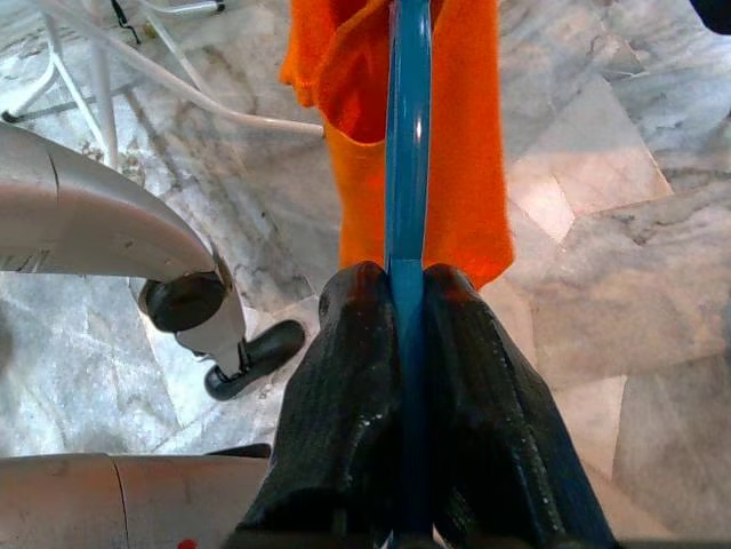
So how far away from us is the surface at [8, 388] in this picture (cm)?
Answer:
Approximately 80.1 centimeters
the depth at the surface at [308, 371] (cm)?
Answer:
Approximately 6.7 centimeters
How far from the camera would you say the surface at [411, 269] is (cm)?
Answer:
Approximately 8.8 centimeters
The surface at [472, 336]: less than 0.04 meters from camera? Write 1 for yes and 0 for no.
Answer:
0
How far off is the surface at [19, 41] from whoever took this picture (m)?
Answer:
Approximately 1.161 meters
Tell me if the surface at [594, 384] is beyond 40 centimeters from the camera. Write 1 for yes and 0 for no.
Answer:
1
